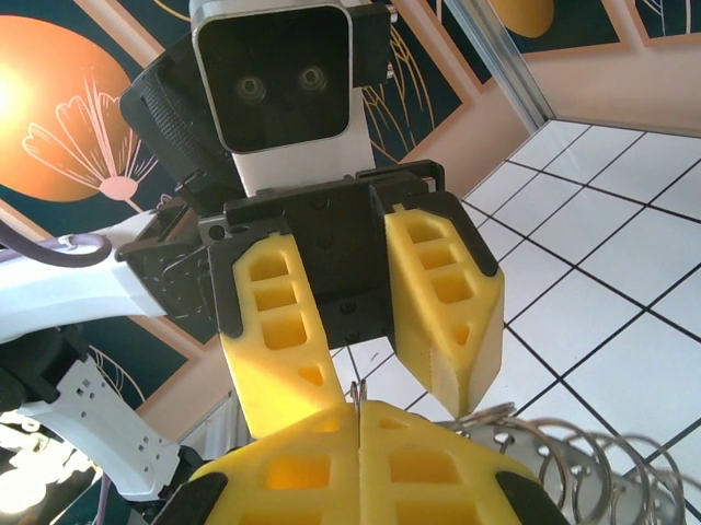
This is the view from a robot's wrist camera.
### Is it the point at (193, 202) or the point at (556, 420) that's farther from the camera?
point at (556, 420)

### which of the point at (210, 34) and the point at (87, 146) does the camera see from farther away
point at (87, 146)

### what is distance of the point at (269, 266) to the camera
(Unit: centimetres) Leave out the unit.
13.2

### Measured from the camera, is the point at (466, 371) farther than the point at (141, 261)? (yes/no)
No

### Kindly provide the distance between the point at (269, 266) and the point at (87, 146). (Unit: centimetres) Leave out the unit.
68.4

